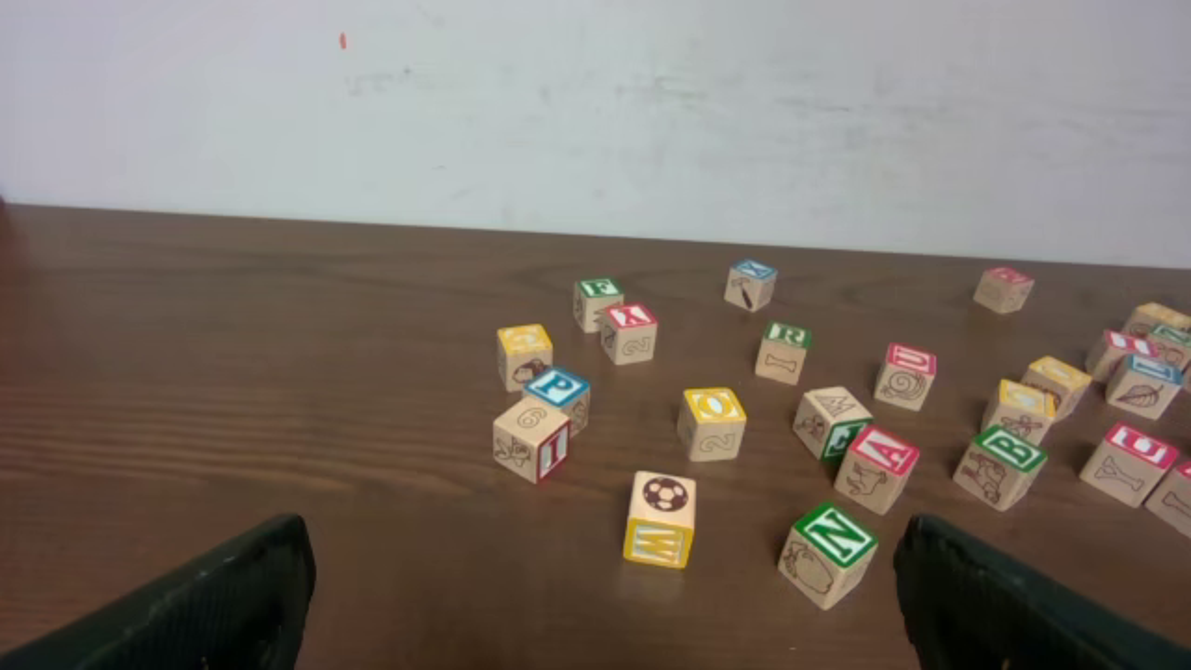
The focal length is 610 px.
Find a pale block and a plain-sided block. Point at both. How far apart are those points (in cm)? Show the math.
Pale block: pixel (659, 533), depth ≈ 27.4 cm
Plain-sided block: pixel (784, 350), depth ≈ 41.1 cm
Difference in the image plane ≈ 12.6 cm
Depth difference = 41.1 − 27.4 = 13.7 cm
Distance = √(difference in the image plane² + depth difference²) = √(12.6² + 13.7²) = 18.6 cm
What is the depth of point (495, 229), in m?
0.614
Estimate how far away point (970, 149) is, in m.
0.586
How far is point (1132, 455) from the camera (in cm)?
33.3
